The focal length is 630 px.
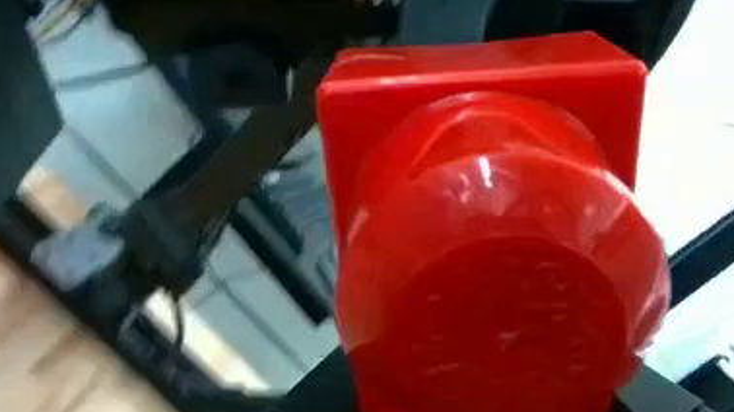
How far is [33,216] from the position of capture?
680 mm

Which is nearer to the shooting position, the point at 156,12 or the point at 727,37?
the point at 156,12

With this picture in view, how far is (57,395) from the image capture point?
0.552 m

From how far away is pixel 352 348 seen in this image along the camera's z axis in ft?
0.199

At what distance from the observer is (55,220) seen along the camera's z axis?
705mm

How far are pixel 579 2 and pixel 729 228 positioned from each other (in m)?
0.608

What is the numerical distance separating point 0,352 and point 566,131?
1.939 ft

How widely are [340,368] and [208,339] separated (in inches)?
30.24

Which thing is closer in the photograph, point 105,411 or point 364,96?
point 364,96

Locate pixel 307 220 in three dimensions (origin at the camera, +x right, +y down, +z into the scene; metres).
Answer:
(-0.113, 0.030, 1.230)

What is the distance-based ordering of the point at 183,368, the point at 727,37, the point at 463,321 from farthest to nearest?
the point at 727,37 > the point at 183,368 > the point at 463,321

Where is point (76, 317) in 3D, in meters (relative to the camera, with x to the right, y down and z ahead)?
(-0.293, 0.114, 0.644)

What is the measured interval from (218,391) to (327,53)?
0.597 m

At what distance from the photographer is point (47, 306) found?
624 millimetres

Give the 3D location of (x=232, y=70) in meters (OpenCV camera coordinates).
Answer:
(-0.031, -0.031, 0.148)

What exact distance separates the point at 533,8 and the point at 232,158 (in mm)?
469

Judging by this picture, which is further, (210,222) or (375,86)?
(210,222)

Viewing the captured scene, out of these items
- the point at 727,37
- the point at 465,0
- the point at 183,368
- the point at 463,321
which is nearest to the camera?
the point at 463,321

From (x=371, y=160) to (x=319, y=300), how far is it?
3.491ft

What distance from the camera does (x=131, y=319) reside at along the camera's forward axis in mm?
675

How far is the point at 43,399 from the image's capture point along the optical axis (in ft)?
1.766

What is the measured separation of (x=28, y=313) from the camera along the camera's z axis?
596 mm

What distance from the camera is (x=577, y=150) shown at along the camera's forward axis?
5.8 cm
